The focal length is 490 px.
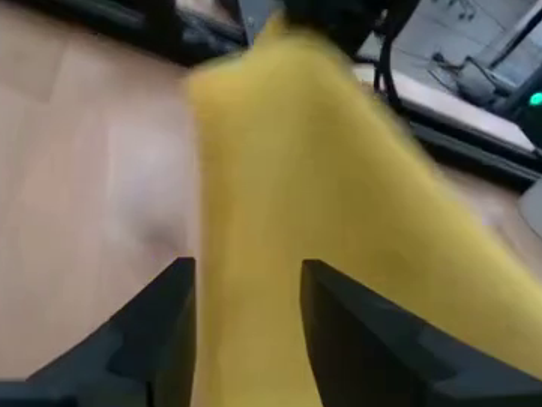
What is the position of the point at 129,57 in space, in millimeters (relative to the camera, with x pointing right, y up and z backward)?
(-115, 119, -386)

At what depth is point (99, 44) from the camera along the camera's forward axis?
0.379m

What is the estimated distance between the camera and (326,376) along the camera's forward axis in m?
0.092

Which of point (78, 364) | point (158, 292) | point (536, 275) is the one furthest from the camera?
point (536, 275)

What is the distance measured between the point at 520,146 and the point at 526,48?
3.701m

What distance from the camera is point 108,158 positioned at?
11.39 inches

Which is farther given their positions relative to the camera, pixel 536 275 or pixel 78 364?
pixel 536 275

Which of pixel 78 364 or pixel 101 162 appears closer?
pixel 78 364

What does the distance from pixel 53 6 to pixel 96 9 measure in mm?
34

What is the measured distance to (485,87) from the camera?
3870 mm

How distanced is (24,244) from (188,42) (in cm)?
24.3

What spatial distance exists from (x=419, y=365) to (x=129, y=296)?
18.6 centimetres

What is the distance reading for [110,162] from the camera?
0.287 m

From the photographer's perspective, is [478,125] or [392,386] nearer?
[392,386]

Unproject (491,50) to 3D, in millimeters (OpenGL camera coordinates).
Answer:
(1682, 1188, -4103)

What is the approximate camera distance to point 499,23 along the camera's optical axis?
4096 millimetres

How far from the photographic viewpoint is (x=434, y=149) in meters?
0.511

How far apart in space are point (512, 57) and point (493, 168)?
3.835 m

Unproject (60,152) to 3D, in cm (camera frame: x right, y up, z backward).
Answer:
(-12.3, 3.0, -27.2)

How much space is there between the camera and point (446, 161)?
52.2 centimetres

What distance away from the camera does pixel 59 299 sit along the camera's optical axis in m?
0.207

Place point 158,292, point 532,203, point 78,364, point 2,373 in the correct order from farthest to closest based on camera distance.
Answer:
point 532,203 → point 2,373 → point 158,292 → point 78,364

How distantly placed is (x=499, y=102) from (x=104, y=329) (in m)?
4.030
